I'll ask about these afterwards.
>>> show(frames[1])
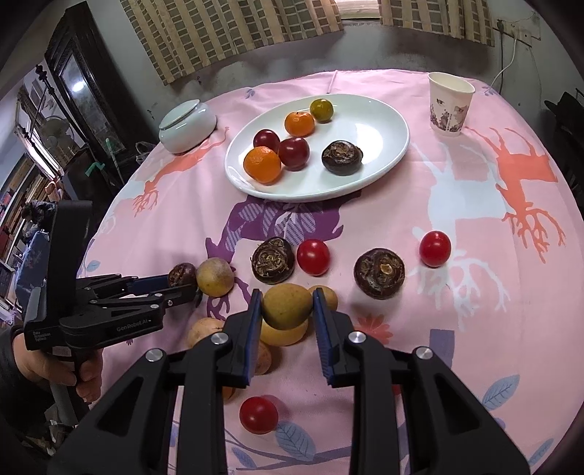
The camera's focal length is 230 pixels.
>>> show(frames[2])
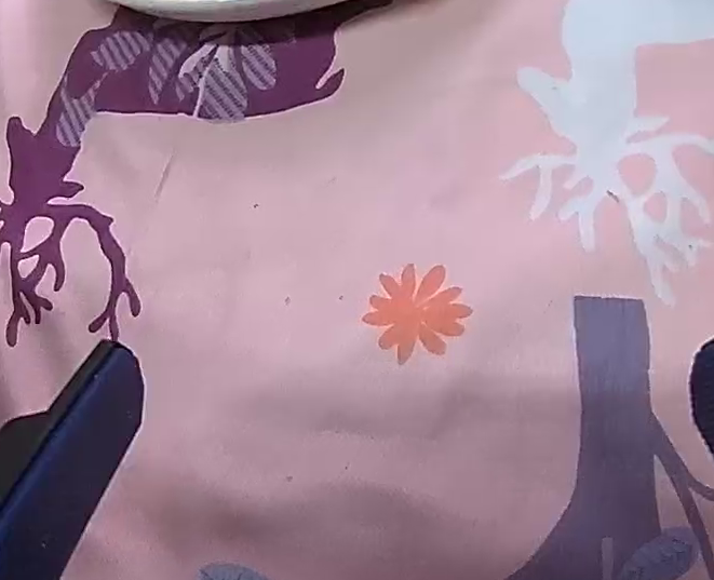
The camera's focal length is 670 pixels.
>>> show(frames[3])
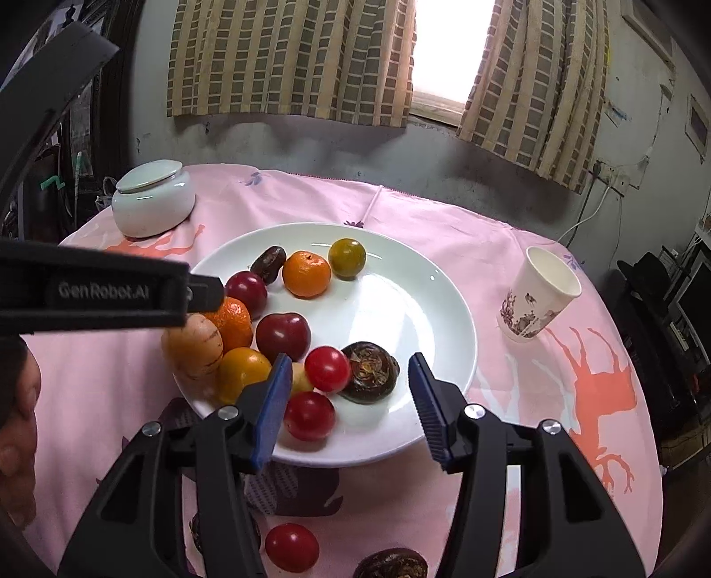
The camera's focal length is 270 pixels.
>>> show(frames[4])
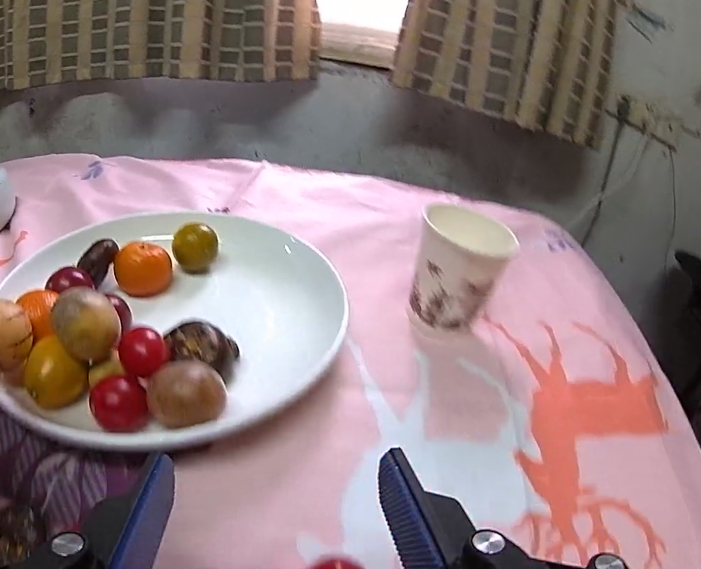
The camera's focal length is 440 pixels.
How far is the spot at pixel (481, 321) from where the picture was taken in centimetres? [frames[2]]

21.0 centimeters

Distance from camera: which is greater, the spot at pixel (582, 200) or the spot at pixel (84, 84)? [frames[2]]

the spot at pixel (84, 84)

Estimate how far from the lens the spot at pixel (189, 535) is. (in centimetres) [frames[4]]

16.9 centimeters

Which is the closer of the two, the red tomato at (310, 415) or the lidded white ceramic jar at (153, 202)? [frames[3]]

the red tomato

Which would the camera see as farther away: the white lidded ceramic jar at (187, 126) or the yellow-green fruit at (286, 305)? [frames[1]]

the white lidded ceramic jar

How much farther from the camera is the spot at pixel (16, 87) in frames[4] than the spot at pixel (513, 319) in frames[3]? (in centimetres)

48.9 centimeters

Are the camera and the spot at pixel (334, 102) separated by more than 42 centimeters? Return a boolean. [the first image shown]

false

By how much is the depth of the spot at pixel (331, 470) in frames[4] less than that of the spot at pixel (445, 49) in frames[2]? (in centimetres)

4.2 centimeters

